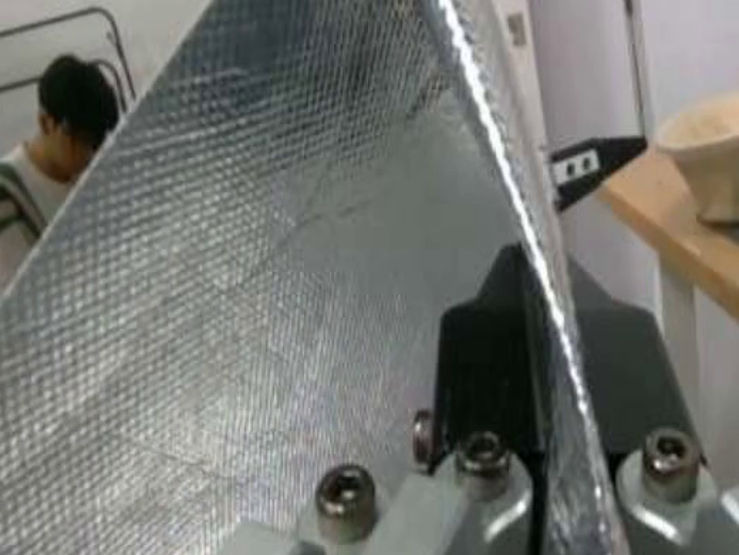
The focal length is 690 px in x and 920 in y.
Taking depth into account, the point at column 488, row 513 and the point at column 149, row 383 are 10 cm apart.
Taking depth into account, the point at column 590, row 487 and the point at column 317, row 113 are 10 cm apart.
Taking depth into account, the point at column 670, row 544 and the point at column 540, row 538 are 2 cm apart.
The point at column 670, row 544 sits 8 cm from the camera.
